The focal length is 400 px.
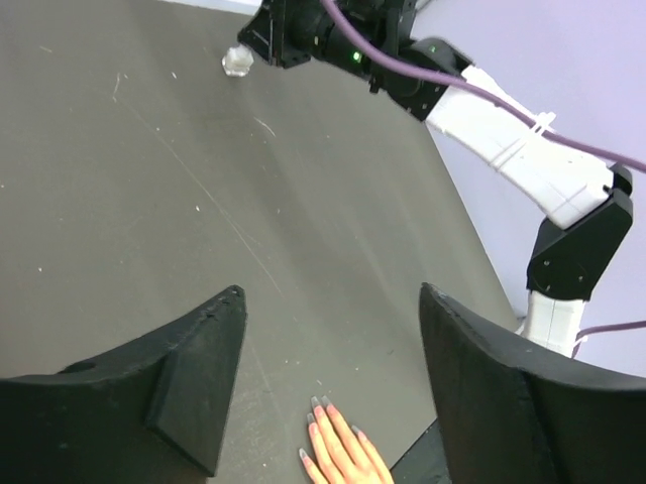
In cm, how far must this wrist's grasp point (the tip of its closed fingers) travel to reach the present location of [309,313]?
37.7

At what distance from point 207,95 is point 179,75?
42 millimetres

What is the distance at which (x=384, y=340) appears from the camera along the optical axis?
583 millimetres

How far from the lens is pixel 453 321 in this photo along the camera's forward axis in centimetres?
10.7

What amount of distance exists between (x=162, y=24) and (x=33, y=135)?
0.243 meters

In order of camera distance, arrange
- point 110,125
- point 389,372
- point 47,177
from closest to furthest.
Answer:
point 47,177 → point 110,125 → point 389,372

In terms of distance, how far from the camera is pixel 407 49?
1.240 ft

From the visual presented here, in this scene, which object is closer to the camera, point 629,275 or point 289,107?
point 289,107

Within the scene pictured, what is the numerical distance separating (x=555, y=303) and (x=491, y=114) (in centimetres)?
21.7

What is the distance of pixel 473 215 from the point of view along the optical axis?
86.9 centimetres

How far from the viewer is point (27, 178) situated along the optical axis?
0.371 m

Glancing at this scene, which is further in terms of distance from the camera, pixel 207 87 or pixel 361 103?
pixel 361 103

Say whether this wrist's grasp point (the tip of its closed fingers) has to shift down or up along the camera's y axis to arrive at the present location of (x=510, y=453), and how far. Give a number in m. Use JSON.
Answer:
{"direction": "down", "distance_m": 0.019}

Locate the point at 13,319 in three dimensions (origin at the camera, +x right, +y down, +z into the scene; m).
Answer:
(-0.267, 0.065, 0.331)

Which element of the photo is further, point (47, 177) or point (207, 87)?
point (207, 87)

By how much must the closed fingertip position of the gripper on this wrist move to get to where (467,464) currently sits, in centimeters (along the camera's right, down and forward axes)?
(3.2, 3.4, -5.6)

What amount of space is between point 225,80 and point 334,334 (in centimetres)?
38.9

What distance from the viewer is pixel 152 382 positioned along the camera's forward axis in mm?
75

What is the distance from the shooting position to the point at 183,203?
1.510 feet

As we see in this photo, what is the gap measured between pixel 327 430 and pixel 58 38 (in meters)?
0.539

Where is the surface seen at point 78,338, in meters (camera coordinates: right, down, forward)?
(-0.227, 0.087, 0.354)

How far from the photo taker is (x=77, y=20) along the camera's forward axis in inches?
17.86

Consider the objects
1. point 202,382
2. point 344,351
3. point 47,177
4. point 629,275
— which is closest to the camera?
point 202,382

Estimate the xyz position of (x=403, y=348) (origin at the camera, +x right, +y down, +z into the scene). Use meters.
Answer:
(0.115, 0.161, 0.601)

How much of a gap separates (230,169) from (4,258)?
0.848 ft

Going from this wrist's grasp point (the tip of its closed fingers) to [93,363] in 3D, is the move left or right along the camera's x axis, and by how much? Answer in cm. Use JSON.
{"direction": "left", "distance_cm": 4.8}

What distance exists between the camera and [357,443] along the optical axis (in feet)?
1.547
